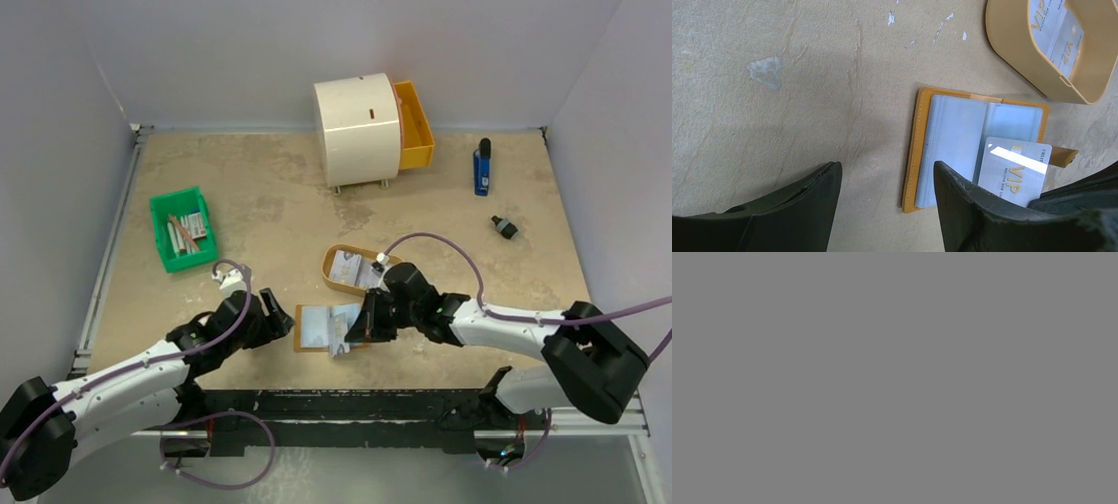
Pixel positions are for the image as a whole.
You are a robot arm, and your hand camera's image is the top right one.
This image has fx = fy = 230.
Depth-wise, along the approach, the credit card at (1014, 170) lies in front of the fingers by 2.8 centimeters.
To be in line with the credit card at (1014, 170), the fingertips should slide 11.4 centimeters right.
